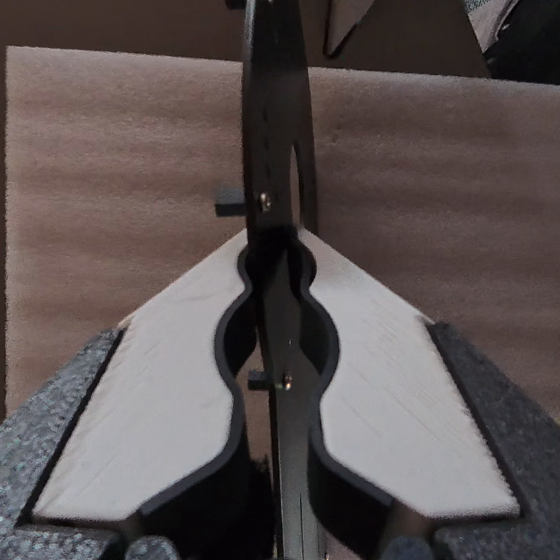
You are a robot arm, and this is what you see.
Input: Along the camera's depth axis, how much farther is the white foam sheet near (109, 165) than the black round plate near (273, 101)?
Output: 11.8 centimetres
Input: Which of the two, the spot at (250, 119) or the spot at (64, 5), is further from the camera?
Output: the spot at (64, 5)
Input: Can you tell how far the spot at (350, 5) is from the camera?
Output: 18.0 centimetres
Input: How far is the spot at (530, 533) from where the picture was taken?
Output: 6.2 centimetres
